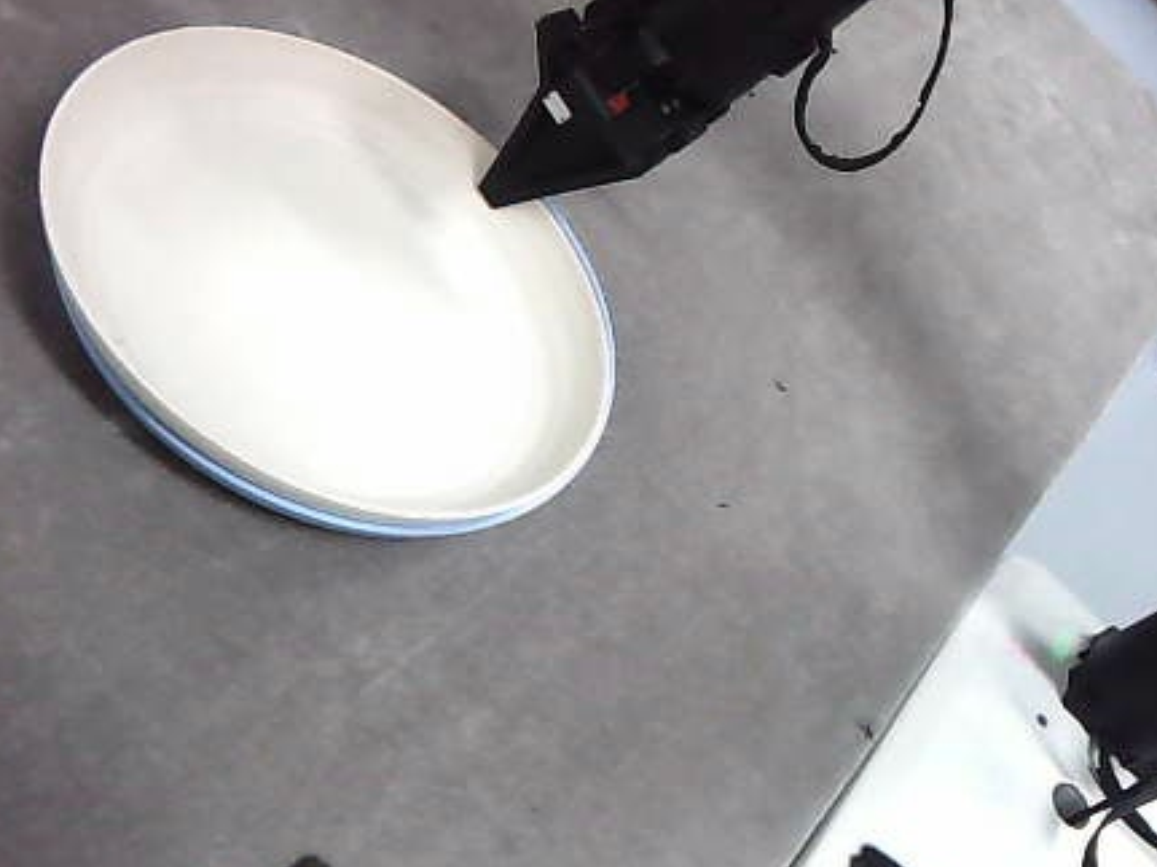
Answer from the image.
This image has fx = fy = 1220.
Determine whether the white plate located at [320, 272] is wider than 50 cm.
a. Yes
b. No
b
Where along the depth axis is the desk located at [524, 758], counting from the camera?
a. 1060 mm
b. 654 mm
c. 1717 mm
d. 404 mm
d
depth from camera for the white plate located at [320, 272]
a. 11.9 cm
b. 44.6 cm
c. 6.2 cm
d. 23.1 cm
b
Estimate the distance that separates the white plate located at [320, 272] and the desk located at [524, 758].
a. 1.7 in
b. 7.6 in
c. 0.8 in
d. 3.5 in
b
